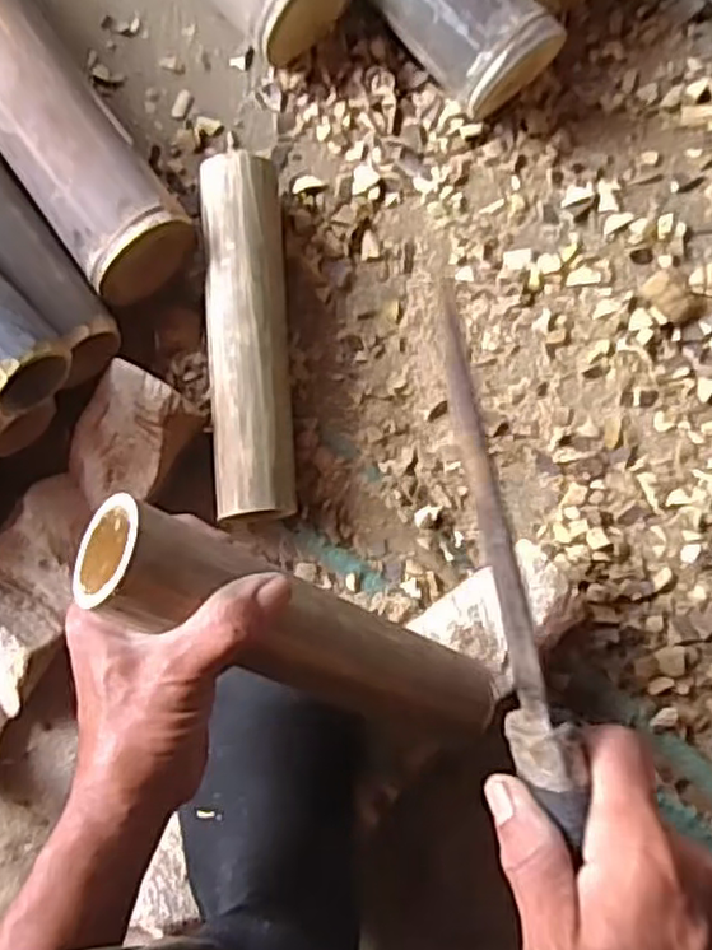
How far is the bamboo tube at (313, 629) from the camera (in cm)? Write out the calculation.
Endpoints: (79, 544), (496, 704)
Actual size ≈ 22.5 cm
Size in the image = √((496 − 79)² + (704 − 544)²) = 447 px
Focal length ≈ 890 px
Distance from the camera = focal length × actual size / size in the image = 890 × 22.5 / 447 = 44.8 cm
